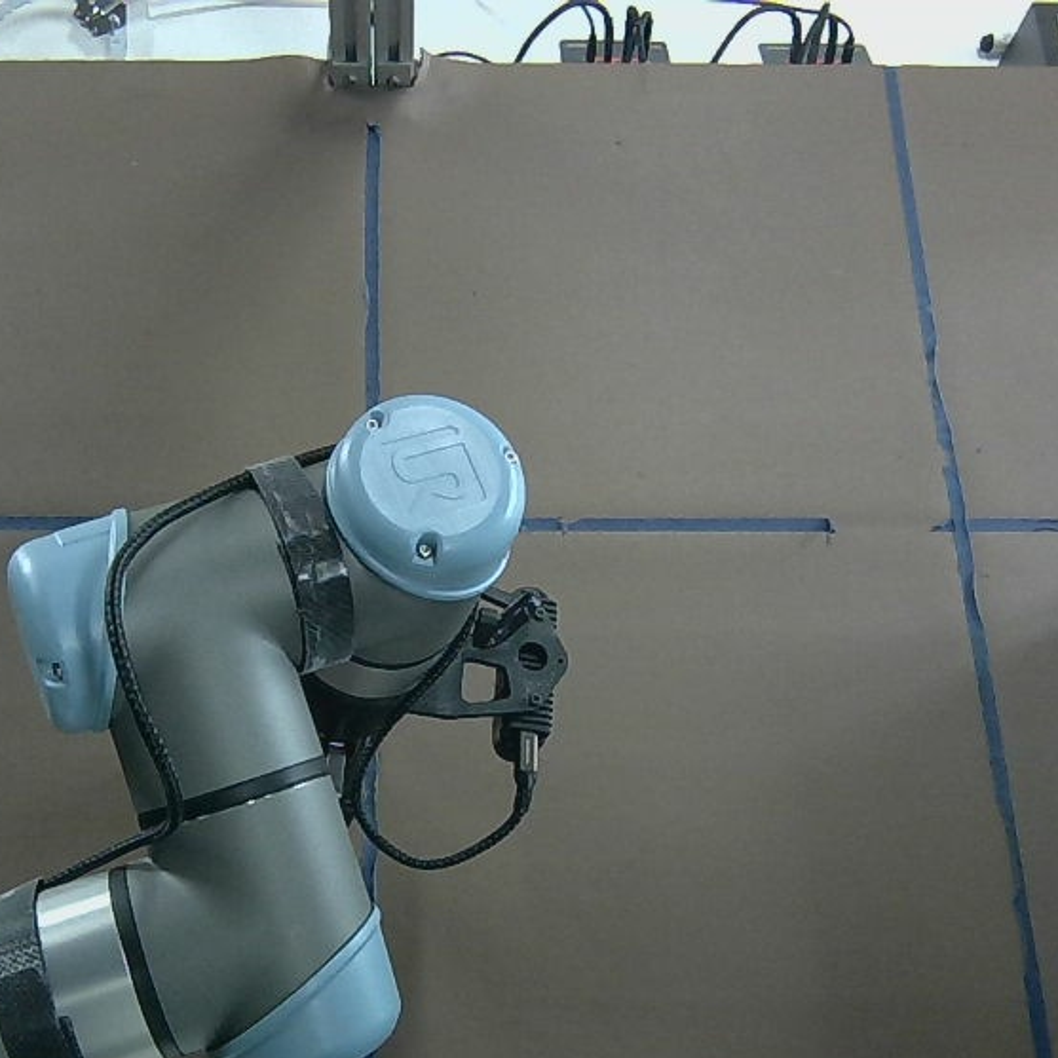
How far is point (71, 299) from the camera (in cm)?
96.4
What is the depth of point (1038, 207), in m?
0.995
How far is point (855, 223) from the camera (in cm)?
98.9
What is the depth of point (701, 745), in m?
0.848
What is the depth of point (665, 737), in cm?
84.8
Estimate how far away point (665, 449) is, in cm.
92.5
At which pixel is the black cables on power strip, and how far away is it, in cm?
(832, 42), 112.9 cm
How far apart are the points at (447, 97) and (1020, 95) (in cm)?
44.6
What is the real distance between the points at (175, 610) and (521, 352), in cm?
54.4
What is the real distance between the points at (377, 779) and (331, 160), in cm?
48.8
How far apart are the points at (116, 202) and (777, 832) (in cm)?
65.4
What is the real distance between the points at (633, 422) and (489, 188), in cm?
22.5
